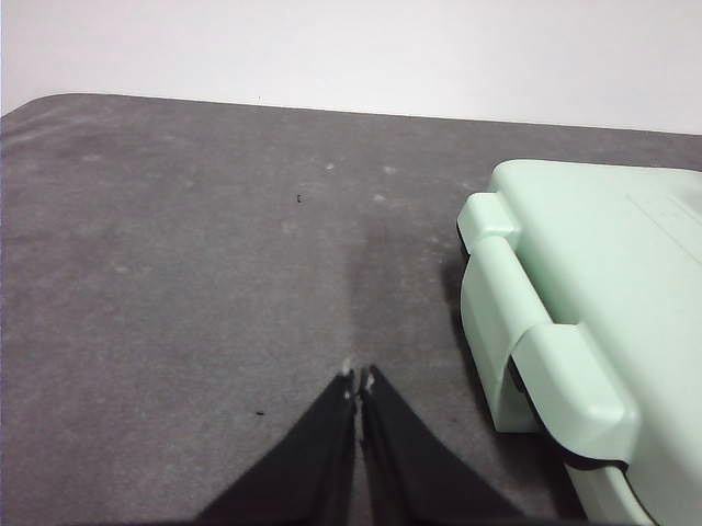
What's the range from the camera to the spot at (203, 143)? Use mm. ~552 mm.
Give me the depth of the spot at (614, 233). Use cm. ~26 cm.
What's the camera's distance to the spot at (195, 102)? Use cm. ~67 cm.
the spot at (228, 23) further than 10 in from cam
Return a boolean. True
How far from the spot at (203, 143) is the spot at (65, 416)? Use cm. ~37 cm.
